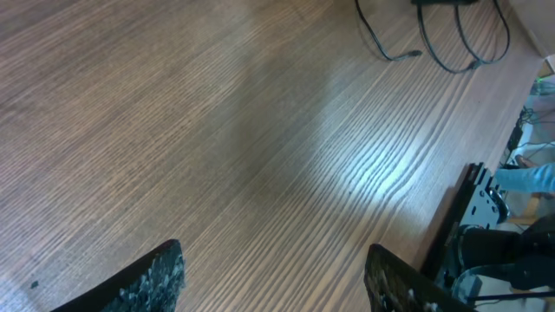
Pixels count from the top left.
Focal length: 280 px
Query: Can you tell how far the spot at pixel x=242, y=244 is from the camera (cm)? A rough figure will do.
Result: 29cm.
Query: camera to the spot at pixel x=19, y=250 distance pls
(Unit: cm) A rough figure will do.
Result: 22cm.
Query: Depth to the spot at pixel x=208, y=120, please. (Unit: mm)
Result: 294mm.
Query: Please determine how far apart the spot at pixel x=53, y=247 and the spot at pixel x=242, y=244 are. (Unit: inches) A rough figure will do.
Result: 6in.
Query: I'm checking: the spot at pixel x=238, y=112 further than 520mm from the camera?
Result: No.
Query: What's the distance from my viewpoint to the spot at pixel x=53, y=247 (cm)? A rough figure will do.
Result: 23cm.
